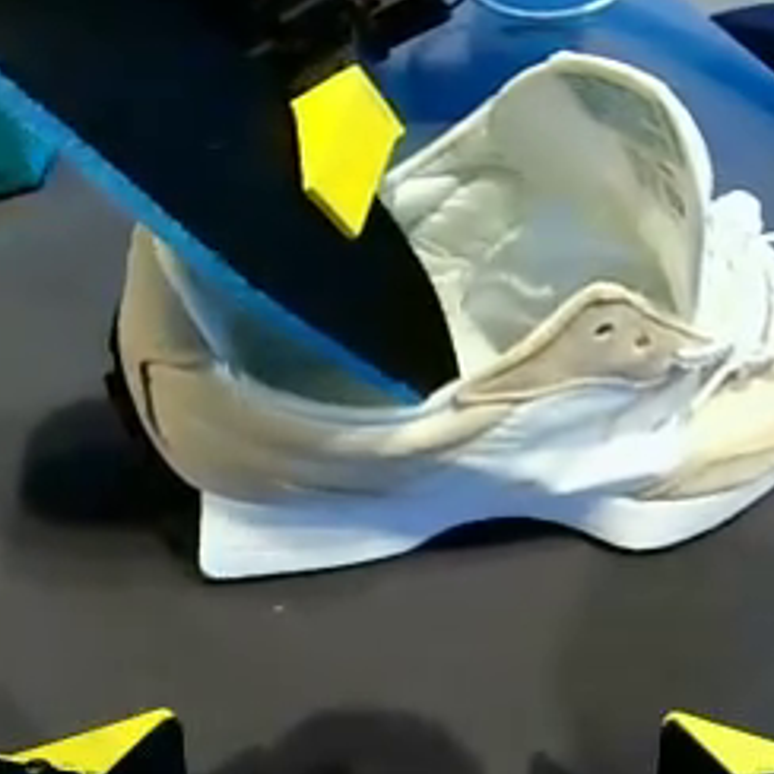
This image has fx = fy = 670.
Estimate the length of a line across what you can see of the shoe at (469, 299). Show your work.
Actual size ≈ 13.2 cm
Opposite edges: (410, 158), (565, 523)
Size in pixels = √((565 − 410)² + (523 − 158)²) = 397 px
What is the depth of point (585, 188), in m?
0.183
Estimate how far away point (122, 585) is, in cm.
21.9
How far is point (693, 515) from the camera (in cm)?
22.6
